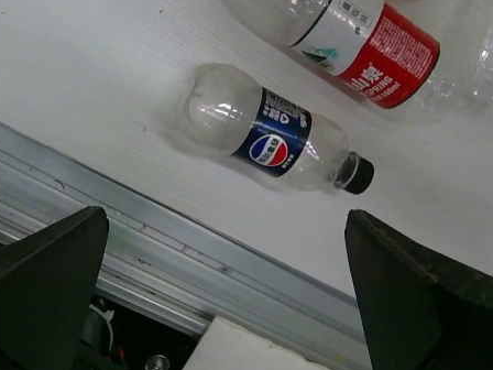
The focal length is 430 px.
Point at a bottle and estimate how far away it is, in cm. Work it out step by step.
Pixel: (233, 116)
Edge pixels: (261, 171), (294, 105)
Span in the image = sqrt((294 - 261)^2 + (171 - 105)^2) = 74 px
Actual span: about 5.2 cm
Distance from the camera = focal length * actual span / span in the image = 430 * 5.2 / 74 = 30.2 cm
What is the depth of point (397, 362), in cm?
10.0
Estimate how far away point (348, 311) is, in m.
0.403
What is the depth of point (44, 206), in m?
0.337
